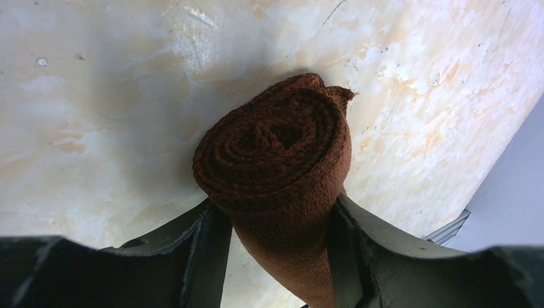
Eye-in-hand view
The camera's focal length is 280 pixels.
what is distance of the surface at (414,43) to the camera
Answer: Around 18.7 cm.
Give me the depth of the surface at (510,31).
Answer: Around 27.5 cm.
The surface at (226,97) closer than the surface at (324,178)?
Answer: No.
